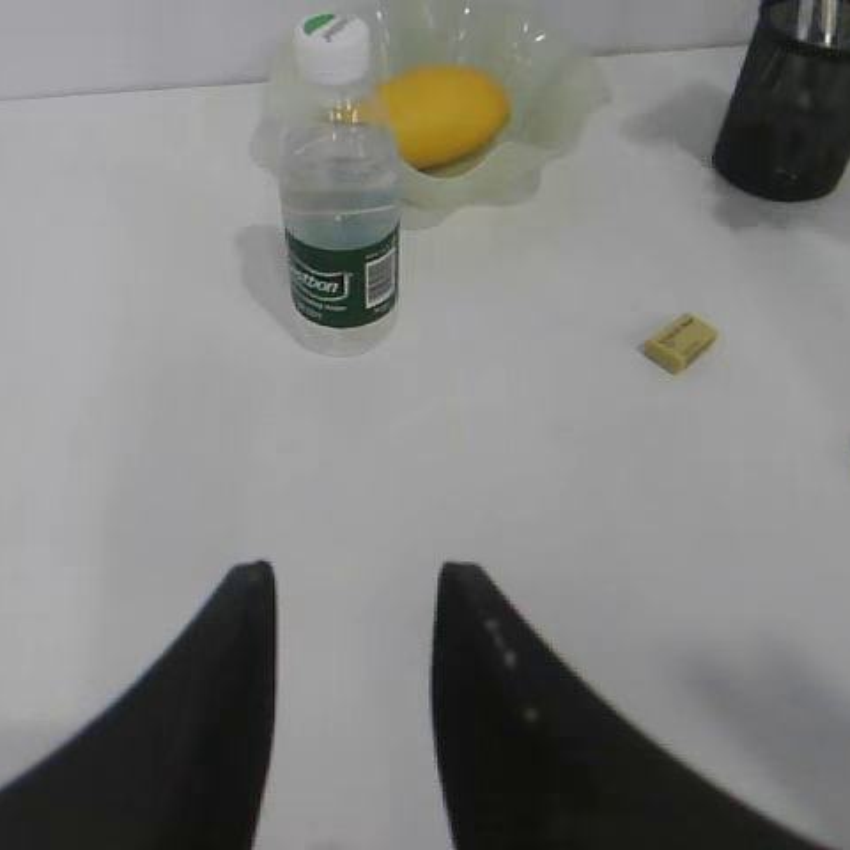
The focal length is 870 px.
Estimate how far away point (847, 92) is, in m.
0.489
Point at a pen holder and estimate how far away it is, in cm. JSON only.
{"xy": [801, 108], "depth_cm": 50.3}
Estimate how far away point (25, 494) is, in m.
0.414
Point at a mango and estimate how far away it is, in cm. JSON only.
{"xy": [440, 112], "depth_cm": 53.8}
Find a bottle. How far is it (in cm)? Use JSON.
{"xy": [344, 211], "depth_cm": 40.1}
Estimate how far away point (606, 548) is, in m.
0.387
